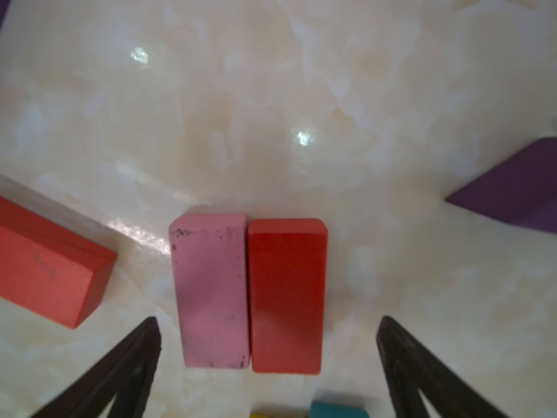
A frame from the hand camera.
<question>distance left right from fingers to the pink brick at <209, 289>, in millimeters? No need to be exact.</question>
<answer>Left: 24mm</answer>
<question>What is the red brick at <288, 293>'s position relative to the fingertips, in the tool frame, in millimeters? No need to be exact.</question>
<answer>Right: 7mm, then up: 18mm, then forward: 3mm</answer>
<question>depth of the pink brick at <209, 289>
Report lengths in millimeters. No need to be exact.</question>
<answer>Approximately 91mm</answer>
